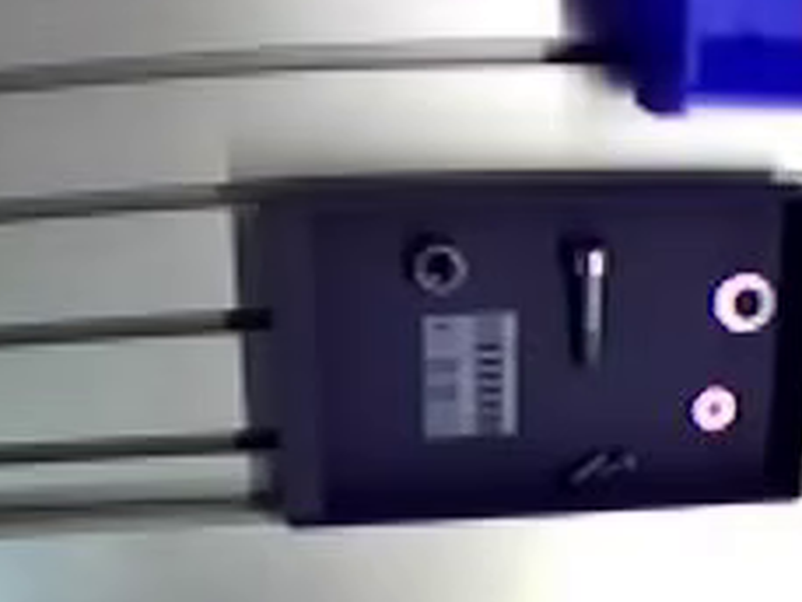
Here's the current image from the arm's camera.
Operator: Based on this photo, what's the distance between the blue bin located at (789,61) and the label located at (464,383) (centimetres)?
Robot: 17.9 centimetres
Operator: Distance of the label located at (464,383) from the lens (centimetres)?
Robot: 51.9 centimetres
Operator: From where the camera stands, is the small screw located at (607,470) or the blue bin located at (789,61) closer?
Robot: the blue bin
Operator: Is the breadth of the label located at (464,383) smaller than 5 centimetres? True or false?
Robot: true
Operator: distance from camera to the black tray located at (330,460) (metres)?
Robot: 0.531 metres
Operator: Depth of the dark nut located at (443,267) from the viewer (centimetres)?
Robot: 49.6 centimetres
